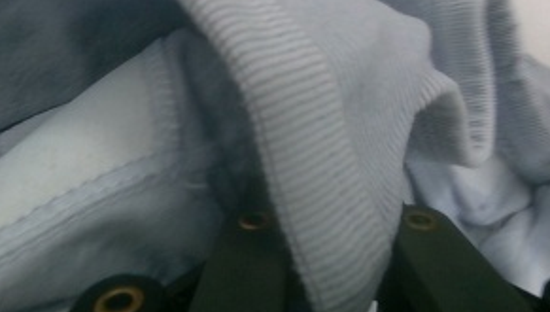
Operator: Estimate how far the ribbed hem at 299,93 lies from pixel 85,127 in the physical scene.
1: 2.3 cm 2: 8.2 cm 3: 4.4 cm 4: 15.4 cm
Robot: 3
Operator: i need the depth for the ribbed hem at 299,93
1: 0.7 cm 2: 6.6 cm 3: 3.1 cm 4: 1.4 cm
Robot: 2
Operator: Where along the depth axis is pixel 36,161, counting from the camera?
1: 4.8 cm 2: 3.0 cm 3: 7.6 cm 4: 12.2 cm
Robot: 3
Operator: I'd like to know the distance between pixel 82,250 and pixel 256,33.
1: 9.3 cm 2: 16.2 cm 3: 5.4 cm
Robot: 3
